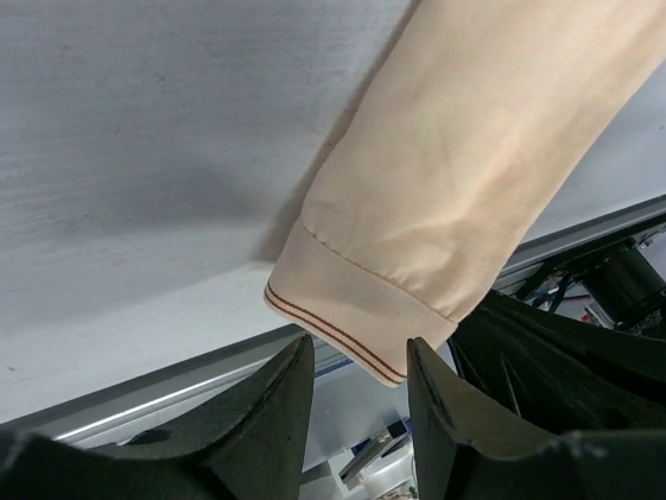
gripper approach offset of the cloth seen at (492, 95) (mm): 46
required lateral move for the cloth seen at (492, 95): right
